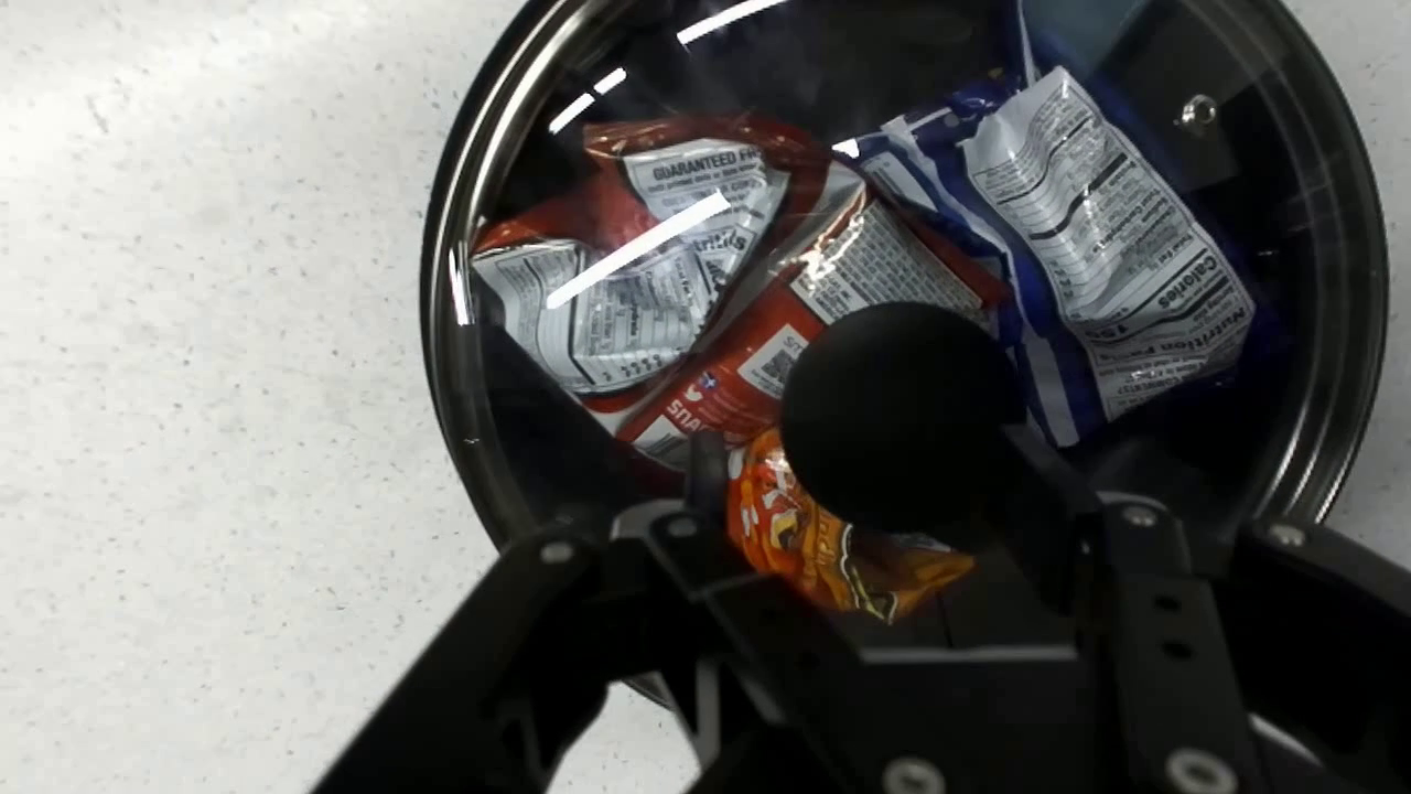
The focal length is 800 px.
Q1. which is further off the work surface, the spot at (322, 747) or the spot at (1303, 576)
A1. the spot at (1303, 576)

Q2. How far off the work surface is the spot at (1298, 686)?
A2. about 20.3 centimeters

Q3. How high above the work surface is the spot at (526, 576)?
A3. about 20.8 centimeters

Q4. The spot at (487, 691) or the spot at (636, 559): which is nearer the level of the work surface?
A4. the spot at (636, 559)

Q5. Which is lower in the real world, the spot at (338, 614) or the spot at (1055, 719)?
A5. the spot at (338, 614)

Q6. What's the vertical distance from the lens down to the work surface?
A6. about 30.4 centimeters

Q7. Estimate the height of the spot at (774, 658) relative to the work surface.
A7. about 23.0 centimeters

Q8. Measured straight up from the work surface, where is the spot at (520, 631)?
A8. about 21.9 centimeters

